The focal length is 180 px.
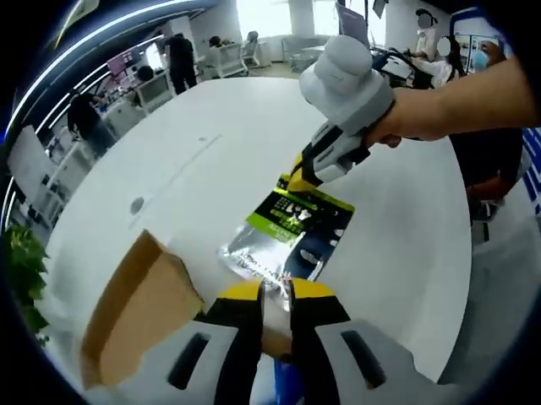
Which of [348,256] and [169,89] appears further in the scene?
[169,89]

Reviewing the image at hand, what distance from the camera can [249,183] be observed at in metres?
0.279

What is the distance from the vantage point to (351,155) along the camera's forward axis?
168 mm

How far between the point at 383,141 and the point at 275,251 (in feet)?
0.585

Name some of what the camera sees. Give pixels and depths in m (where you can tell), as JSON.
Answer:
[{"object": "pouch", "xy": [287, 232], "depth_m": 0.221}, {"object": "box", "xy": [135, 316]}]

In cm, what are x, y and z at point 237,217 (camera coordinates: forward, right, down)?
(24.4, -5.6, 2.3)

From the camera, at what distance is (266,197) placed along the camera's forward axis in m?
0.260

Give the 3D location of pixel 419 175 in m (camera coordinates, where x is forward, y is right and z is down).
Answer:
(0.254, 0.268, -0.047)

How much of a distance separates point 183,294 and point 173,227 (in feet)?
0.366

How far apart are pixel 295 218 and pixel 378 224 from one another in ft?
0.378

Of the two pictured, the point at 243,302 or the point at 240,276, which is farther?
the point at 240,276

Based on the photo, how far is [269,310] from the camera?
16.8 centimetres

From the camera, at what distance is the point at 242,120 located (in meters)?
0.410

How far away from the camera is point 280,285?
0.183m

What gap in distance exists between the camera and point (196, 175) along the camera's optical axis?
305 millimetres

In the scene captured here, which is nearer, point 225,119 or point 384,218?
point 384,218

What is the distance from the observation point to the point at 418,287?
0.153 metres

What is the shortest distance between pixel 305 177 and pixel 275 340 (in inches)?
7.50
